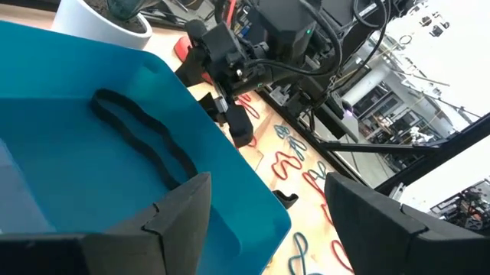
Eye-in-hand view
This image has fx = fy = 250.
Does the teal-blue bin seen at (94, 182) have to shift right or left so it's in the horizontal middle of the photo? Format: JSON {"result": "right"}
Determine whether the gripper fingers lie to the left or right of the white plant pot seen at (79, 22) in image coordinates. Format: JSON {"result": "right"}
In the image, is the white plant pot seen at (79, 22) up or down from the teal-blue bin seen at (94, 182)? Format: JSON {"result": "up"}
